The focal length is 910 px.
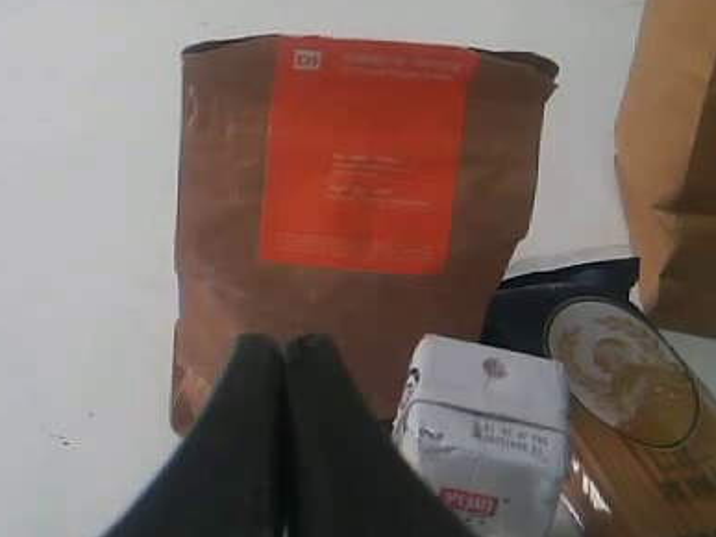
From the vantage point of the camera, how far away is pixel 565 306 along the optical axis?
0.415 m

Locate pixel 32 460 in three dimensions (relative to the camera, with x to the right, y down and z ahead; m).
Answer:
(-0.126, 0.074, 0.356)

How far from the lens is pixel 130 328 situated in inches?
16.31

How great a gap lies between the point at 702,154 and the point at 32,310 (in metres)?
0.303

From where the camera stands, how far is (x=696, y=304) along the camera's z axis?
0.452 metres

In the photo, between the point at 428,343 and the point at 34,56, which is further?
the point at 34,56

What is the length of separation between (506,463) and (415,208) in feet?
0.300

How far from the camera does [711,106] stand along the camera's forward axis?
38.2 cm

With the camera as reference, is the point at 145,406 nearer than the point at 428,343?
No

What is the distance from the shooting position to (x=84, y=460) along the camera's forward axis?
35.9 centimetres

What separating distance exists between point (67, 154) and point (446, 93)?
0.955ft

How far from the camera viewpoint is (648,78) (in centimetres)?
43.1

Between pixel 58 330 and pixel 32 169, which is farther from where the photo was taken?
pixel 32 169

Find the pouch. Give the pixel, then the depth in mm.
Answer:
[358, 221], 314 mm

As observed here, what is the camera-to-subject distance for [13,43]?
1.989 feet

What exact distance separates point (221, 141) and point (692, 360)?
10.27 inches

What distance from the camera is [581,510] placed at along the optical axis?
360mm

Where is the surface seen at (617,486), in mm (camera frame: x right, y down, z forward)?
(93, 78, 356)
